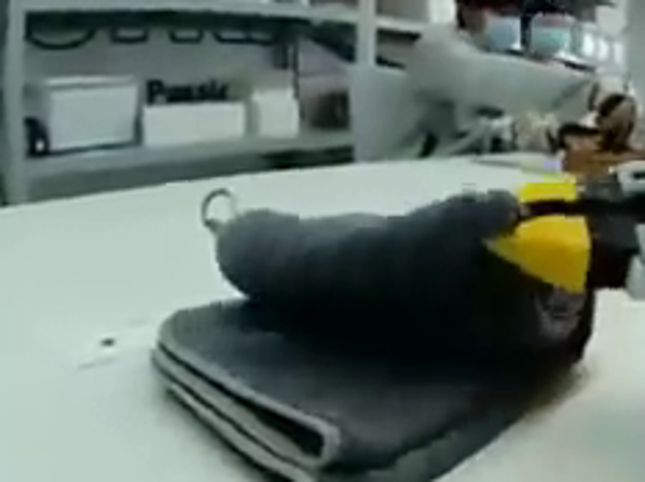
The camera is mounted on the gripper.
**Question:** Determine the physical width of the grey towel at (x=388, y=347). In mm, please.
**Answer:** 162mm

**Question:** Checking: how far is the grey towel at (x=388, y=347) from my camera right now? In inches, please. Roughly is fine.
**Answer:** 12in

